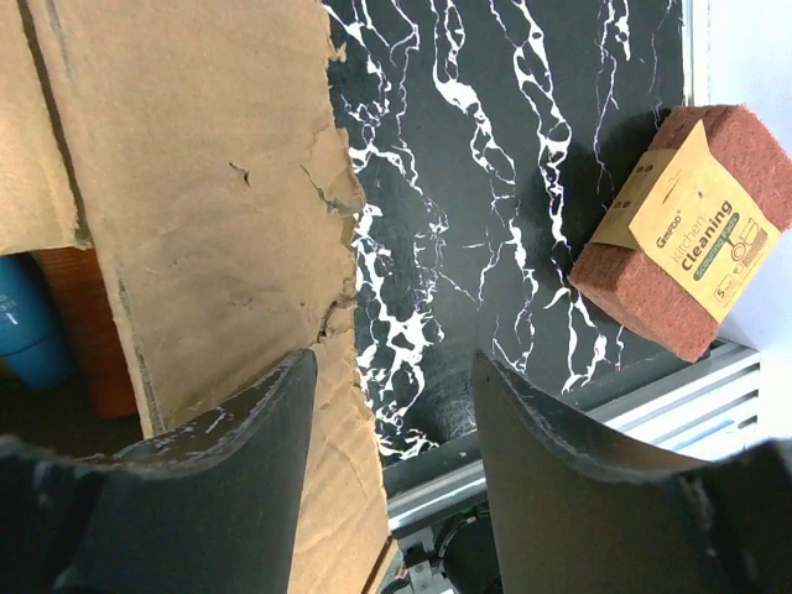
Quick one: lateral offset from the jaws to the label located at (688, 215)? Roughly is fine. Right 7 inches
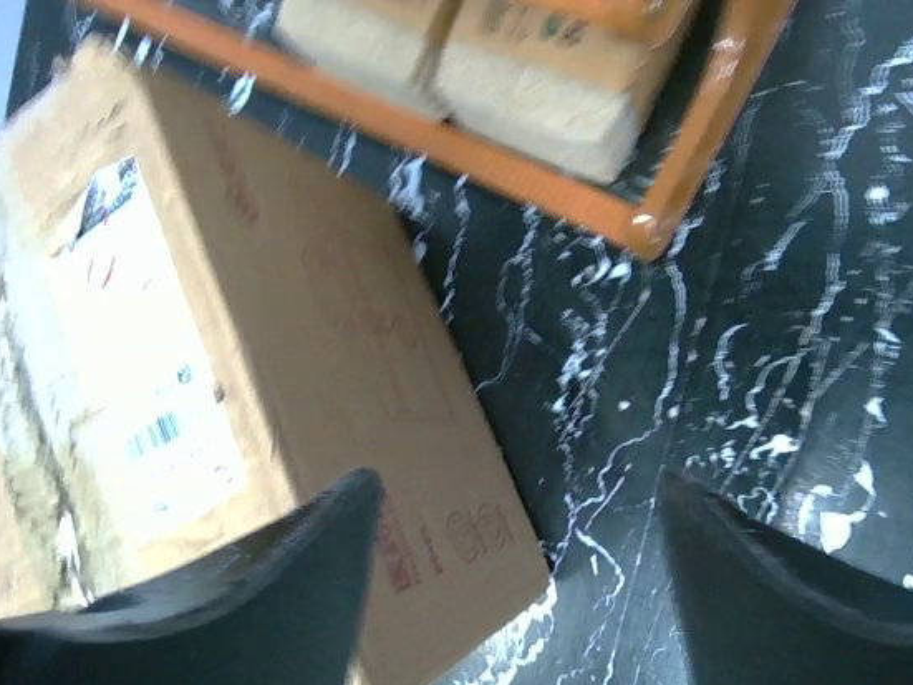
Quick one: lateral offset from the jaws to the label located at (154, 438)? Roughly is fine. Left 5 inches
